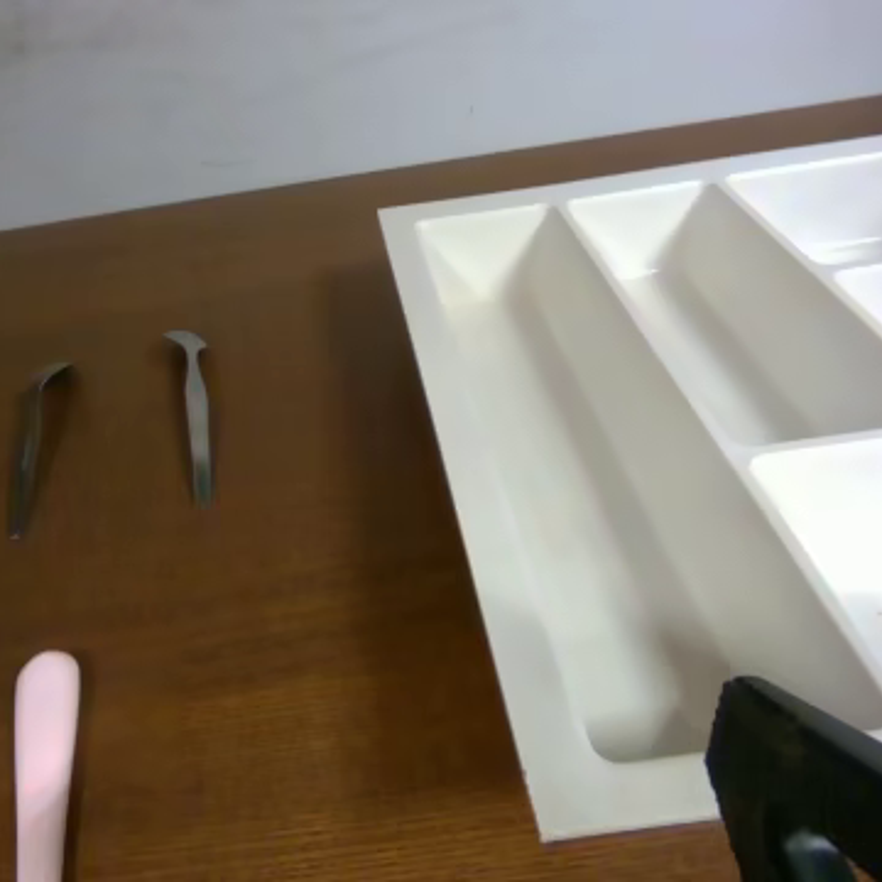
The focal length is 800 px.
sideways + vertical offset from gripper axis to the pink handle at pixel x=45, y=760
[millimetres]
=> Go 94 millimetres to the left and 130 millimetres down.
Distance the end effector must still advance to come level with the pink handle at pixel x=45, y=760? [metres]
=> Around 0.111 metres to go.
